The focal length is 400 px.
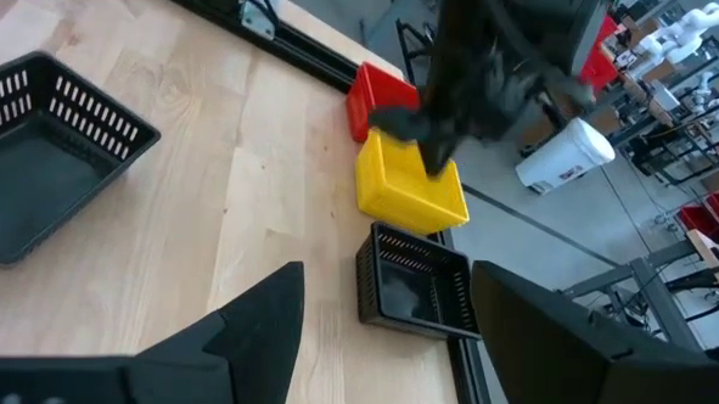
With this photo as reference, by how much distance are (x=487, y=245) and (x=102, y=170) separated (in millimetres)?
2266

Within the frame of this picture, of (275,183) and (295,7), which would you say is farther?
(295,7)

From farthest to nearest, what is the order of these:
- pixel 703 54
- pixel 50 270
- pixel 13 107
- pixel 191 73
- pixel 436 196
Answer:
pixel 703 54 → pixel 436 196 → pixel 191 73 → pixel 13 107 → pixel 50 270

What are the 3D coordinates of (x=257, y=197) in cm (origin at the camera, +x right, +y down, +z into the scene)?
(-11.2, -0.5, 42.6)

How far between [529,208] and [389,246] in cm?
288.3

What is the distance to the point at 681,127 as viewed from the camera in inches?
175.00

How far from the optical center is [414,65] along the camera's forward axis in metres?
3.135

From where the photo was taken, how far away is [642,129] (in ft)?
11.506

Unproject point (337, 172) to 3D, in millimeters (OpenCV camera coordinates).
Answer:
(-30, -40, 533)

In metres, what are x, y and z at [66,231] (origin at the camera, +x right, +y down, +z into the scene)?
(-0.226, 0.023, 0.295)

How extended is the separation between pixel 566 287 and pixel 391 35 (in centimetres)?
229.3

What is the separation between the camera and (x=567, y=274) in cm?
282.0

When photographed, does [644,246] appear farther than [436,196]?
Yes

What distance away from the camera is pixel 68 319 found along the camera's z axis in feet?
0.878

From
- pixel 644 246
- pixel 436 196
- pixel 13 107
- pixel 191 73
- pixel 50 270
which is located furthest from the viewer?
pixel 644 246

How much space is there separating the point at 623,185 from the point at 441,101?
18.834ft

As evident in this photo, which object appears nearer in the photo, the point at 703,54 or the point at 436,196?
the point at 436,196

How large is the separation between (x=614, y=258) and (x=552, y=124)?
135.8 centimetres

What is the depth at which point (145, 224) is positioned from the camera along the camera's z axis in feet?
1.102

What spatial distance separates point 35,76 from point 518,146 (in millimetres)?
3696

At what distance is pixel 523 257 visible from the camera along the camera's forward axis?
2.572 meters

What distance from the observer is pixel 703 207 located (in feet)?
14.914

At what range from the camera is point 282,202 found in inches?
17.53
